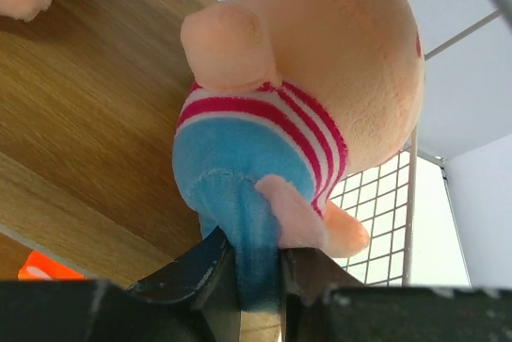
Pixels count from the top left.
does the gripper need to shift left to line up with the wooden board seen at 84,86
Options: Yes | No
Yes
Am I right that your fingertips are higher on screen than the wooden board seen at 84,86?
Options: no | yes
no
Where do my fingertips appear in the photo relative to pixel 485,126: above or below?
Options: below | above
below
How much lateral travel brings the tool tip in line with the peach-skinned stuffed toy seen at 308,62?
Right 1.5 centimeters
